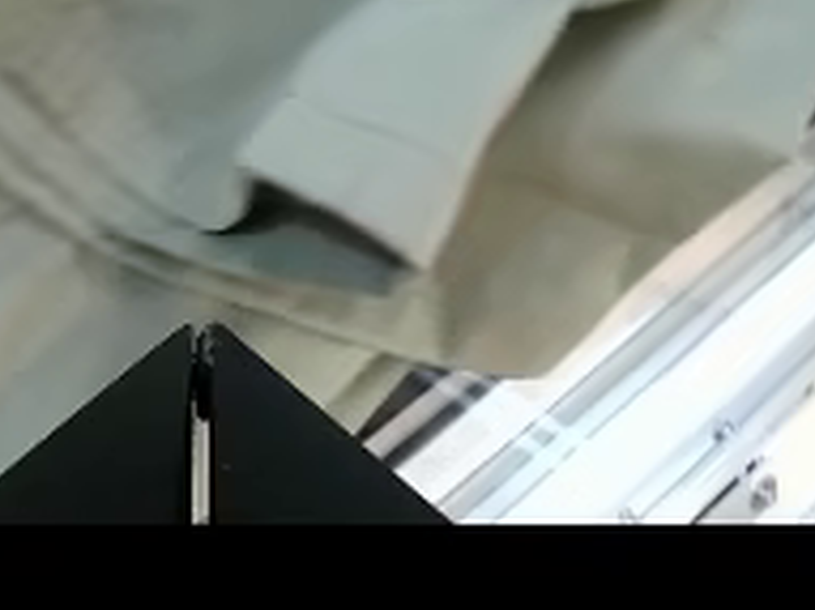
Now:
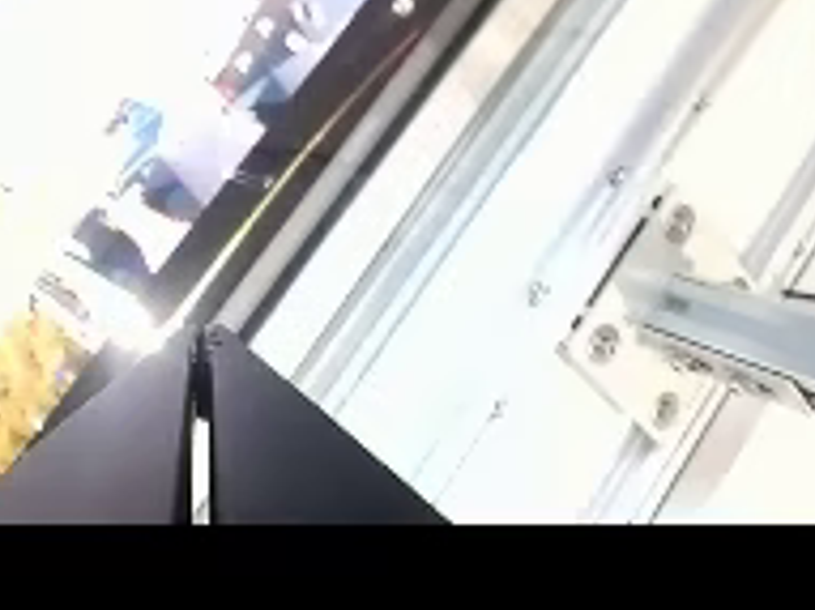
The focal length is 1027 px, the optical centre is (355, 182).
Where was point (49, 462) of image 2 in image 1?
on the gripper
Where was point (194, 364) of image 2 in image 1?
on the gripper
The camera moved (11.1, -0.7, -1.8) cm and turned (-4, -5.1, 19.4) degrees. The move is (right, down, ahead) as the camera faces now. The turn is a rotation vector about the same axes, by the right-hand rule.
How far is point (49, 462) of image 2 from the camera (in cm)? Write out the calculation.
In image 1: it moves with the camera, so can't triangulate
Depth by eye: about 11.0 cm
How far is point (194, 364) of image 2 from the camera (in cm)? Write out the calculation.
In image 1: it moves with the camera, so can't triangulate
Depth by eye: about 14.4 cm
